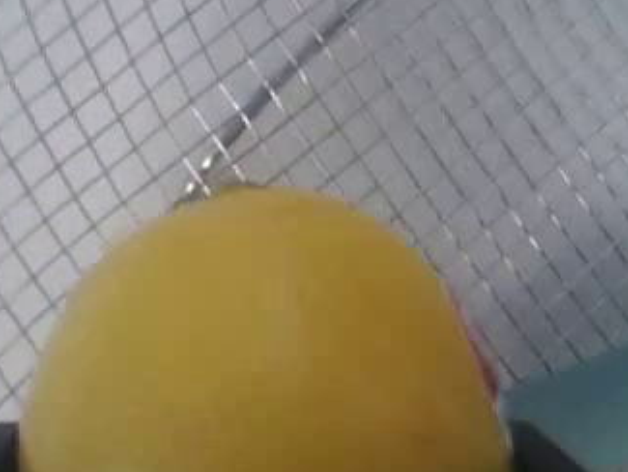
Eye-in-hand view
<question>Estimate how far from the lens the point at [412, 445] is. [inches]</question>
<answer>3.6</answer>
<question>Estimate how far from the lens the point at [615, 362] is. [inches]</question>
<answer>6.7</answer>
<question>Estimate how far from the lens the point at [279, 360] is. [inches]</question>
<answer>3.6</answer>
<question>Estimate how far from the lens the point at [611, 117] is. [inches]</question>
<answer>7.5</answer>
<question>Estimate how far from the lens the point at [456, 279] is. [inches]</question>
<answer>7.0</answer>
<question>Estimate how far from the lens the point at [10, 138] is. [inches]</question>
<answer>6.6</answer>
